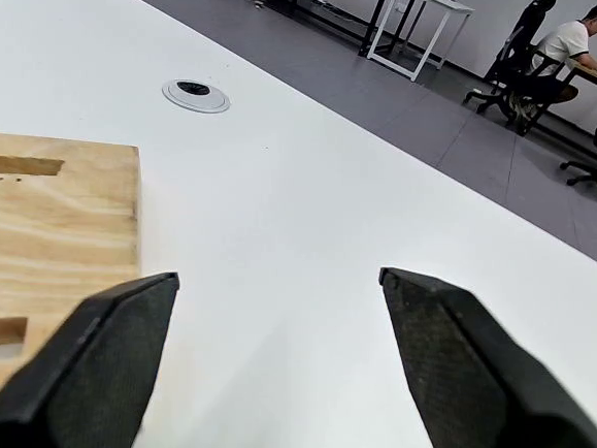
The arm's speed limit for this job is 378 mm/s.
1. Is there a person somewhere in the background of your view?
Yes, at the upper right.
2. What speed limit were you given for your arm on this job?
378 mm/s
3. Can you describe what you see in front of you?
I see my two dark gripper fingers over a white tabletop with a light wooden piece with cut-outs at the left and a round grommet near the far edge, while a person sits at a desk in the background on a grey floor.
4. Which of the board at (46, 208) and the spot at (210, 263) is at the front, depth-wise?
The board at (46, 208)
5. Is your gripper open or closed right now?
My gripper is open, with a wide gap between its two dark fingers.
